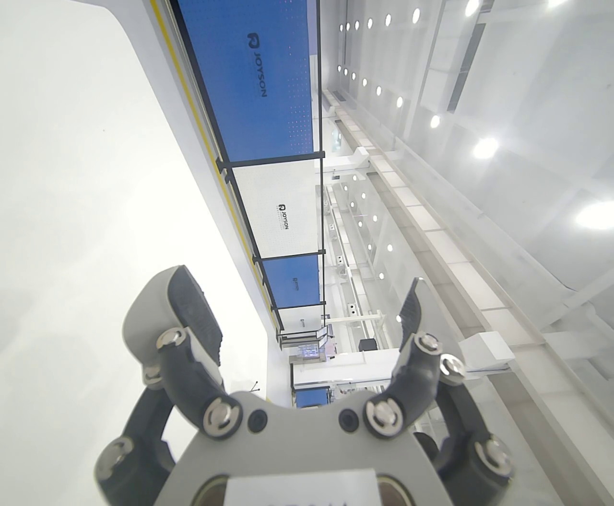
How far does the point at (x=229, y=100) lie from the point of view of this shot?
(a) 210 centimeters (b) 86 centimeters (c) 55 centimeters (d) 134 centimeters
d
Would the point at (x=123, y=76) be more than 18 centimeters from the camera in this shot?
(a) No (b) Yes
b
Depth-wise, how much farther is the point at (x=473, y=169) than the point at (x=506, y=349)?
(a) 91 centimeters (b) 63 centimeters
b
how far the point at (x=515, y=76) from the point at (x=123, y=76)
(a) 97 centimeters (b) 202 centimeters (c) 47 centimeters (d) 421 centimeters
d
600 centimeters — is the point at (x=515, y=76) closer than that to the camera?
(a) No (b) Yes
b
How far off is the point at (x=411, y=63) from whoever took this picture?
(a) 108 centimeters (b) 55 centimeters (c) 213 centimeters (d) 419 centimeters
d
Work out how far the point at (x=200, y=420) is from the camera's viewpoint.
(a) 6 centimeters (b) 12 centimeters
a
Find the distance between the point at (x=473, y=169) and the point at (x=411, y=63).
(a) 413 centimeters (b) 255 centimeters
b
